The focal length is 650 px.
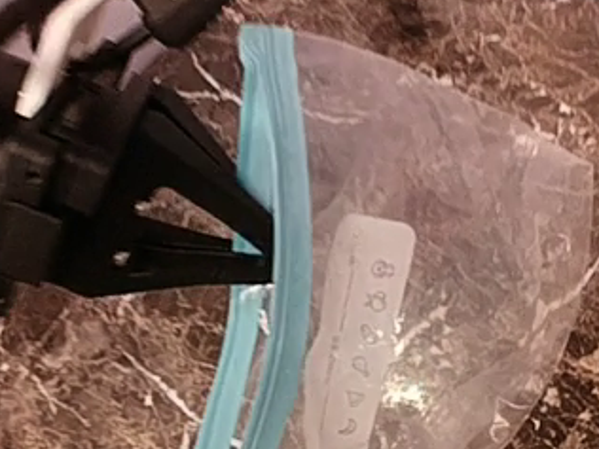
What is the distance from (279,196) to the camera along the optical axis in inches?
7.94

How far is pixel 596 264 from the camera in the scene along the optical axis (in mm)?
332

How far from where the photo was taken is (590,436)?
283mm

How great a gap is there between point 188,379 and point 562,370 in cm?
22.8

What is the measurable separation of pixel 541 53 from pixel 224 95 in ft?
0.86

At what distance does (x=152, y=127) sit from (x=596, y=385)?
0.24 m

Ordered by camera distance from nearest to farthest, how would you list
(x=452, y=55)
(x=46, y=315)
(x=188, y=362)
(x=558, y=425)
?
(x=558, y=425)
(x=188, y=362)
(x=452, y=55)
(x=46, y=315)

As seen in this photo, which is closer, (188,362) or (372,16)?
(188,362)

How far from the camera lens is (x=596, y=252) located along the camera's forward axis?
33.6 centimetres

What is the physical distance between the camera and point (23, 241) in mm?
173

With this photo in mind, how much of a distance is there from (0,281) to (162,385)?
0.815 feet

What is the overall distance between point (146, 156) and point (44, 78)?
0.04 m

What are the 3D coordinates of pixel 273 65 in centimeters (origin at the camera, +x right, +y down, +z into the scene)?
(-0.8, -4.9, 19.7)

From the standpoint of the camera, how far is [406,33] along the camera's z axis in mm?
501

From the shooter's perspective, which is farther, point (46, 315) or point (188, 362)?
point (46, 315)

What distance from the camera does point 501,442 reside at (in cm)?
28.3

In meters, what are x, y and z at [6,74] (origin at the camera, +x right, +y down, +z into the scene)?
(-0.091, -0.049, 0.188)

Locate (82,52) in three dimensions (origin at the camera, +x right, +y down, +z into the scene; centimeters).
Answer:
(-6.5, -5.3, 18.6)

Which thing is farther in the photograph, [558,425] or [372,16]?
[372,16]

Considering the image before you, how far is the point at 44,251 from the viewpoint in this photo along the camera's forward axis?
17.8cm

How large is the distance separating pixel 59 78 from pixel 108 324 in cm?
30.6

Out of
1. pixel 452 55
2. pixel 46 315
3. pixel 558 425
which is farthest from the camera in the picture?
pixel 46 315

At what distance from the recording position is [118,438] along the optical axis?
15.71 inches
